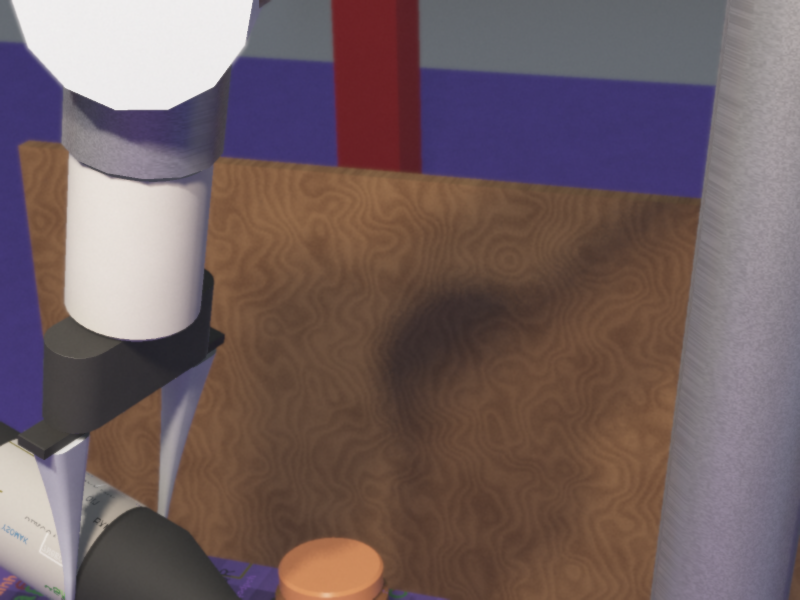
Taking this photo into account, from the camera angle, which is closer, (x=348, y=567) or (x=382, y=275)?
(x=348, y=567)

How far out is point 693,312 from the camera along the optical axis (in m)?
0.628

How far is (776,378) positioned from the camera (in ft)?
2.008

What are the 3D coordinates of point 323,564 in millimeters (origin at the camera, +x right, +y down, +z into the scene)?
(-48, 167, 913)

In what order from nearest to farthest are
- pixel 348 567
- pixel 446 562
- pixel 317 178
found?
pixel 348 567, pixel 317 178, pixel 446 562

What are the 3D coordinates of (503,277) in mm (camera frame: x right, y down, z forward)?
(95, -21, 1325)

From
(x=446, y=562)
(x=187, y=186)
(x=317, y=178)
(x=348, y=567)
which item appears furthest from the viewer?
(x=446, y=562)

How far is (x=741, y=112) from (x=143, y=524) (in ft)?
1.067

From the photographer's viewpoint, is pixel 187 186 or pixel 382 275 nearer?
pixel 187 186

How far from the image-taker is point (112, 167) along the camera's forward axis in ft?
1.771

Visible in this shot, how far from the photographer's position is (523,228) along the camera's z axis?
1.300m

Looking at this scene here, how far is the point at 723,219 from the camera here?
0.598m

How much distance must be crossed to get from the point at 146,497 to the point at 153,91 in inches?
44.04

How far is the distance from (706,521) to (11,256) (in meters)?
3.337

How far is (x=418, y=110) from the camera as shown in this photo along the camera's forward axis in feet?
12.062

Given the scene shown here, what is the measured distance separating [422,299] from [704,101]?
385.8 centimetres

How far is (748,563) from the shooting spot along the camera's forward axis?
0.648 meters

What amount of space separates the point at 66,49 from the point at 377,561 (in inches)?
19.61

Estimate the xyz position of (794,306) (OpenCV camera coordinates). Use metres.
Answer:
(0.164, 0.003, 0.599)

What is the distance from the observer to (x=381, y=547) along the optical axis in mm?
1488

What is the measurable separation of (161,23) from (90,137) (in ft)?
0.214

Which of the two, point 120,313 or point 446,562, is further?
point 446,562

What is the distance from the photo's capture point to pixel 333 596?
0.883m
